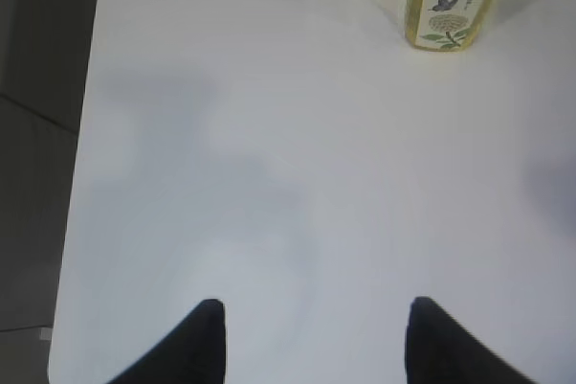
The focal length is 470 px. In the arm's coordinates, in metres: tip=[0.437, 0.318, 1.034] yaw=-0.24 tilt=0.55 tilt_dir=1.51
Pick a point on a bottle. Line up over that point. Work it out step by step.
Bottle: pixel (443, 21)
Going straight down, the gripper lands at: (344, 301)
Offset right in the picture ≈ 0.076 m
Offset up in the picture ≈ 0.209 m
Picture right, in the arm's axes = (cos(yaw), sin(yaw)) = (cos(-0.24), sin(-0.24)) = (0.971, -0.238)
Picture up, in the arm's axes = (-sin(yaw), cos(yaw)) = (0.238, 0.971)
Move = offset right · picture right + offset up · picture up = 0.076 · (0.971, -0.238) + 0.209 · (0.238, 0.971) = (0.124, 0.185) m
New position = tip + move = (0.437, 0.318) + (0.124, 0.185) = (0.561, 0.503) m
Distance to move = √(0.124² + 0.185²) = 0.223 m
Lined up to begin with (within 0.02 m)? 0.223 ≥ 0.02, so no
